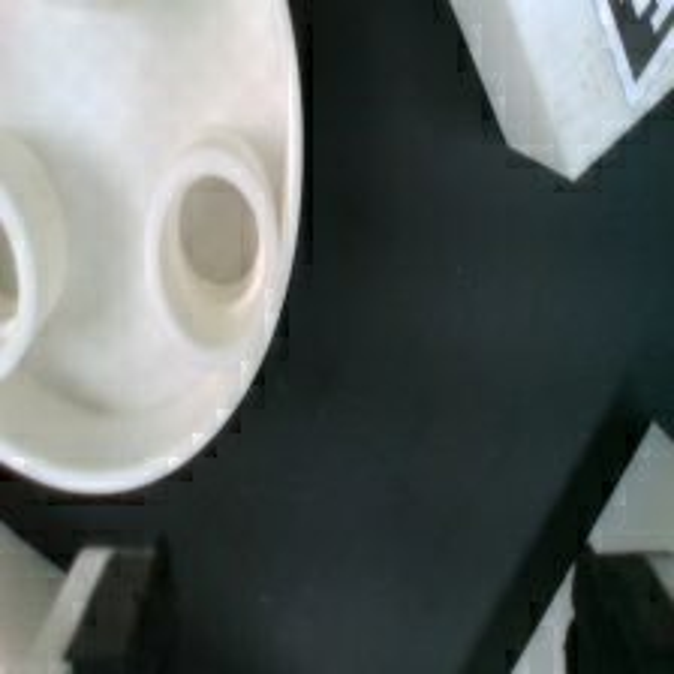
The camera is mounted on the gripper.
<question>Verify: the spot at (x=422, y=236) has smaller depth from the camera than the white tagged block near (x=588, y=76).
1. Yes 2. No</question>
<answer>2.</answer>
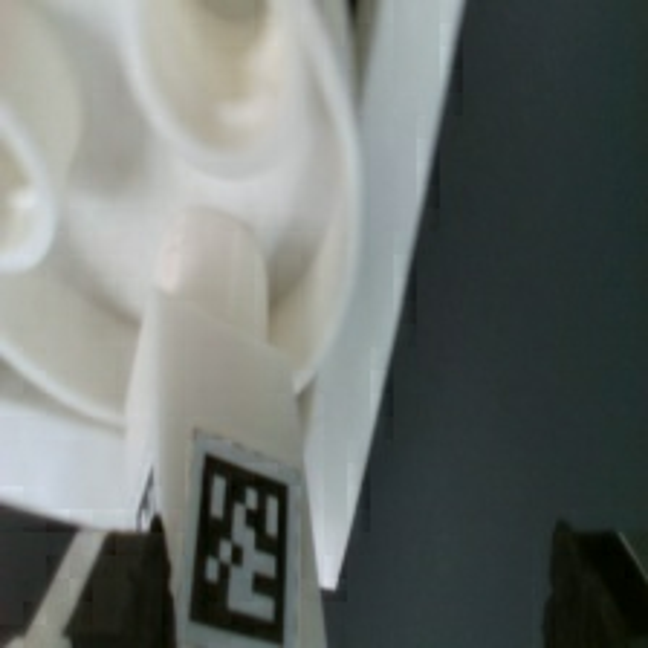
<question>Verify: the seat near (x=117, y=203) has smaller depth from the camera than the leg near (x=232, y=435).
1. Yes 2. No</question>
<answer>2.</answer>
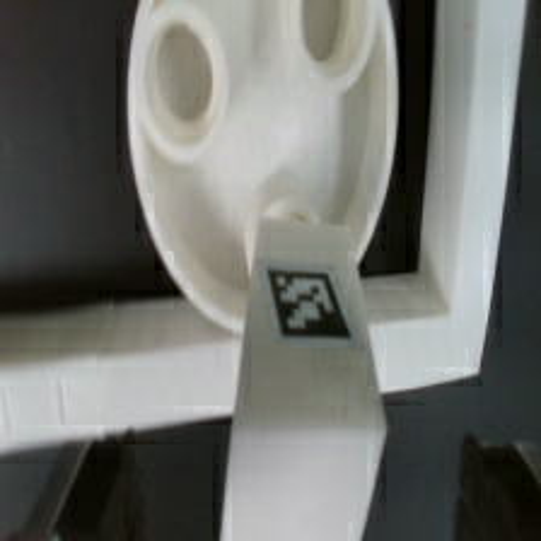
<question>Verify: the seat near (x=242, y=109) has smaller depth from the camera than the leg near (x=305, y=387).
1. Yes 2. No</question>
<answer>2.</answer>
